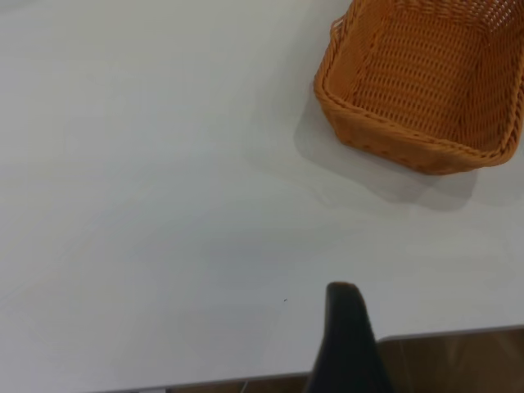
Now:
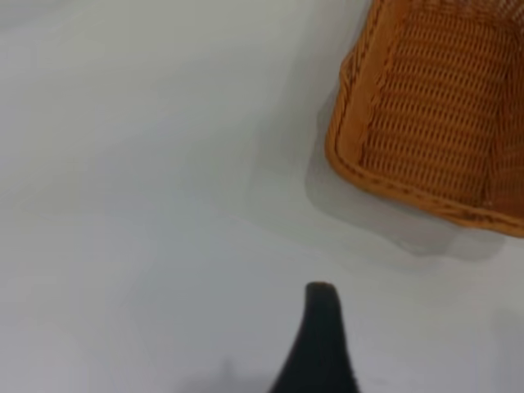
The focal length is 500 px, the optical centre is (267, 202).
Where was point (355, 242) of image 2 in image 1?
[336, 187]
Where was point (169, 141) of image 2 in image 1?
[176, 93]
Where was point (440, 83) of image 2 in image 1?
[418, 65]
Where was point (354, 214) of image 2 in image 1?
[337, 165]
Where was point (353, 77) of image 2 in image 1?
[341, 37]
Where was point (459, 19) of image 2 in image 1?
[437, 19]
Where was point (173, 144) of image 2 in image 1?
[179, 96]
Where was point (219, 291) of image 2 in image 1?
[209, 217]
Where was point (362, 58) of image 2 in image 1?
[350, 24]
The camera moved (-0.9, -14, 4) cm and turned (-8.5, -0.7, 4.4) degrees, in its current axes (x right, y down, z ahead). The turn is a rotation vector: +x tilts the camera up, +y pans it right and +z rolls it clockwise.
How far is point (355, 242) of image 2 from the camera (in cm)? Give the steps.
Match in image 1: (336, 187)
Lens distortion: small
Corrected for the turn = (336, 187) rotated by (8.5, 0.7, -4.4) degrees = (339, 106)
Parallax in y = 106 - 242 = -136 px
Pixels from centre = 106 - 202 = -96 px
Depth = (focal length * move down - pixels from centre * move ahead) / parallax = (500 * (-14) - (-96) * 4) / (-136) = (-7000 - (-384)) / (-136) = -6616 / (-136) = 48.6 cm
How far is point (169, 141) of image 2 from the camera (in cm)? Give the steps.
Match in image 1: (176, 93)
Lens distortion: small
Corrected for the turn = (176, 93) rotated by (8.5, 0.7, -4.4) degrees = (167, 20)
Parallax in y = 20 - 141 = -121 px
Pixels from centre = 20 - 202 = -182 px
Depth = (focal length * move down - pixels from centre * move ahead) / parallax = (500 * (-14) - (-182) * 4) / (-121) = (-7000 - (-728)) / (-121) = -6272 / (-121) = 51.8 cm
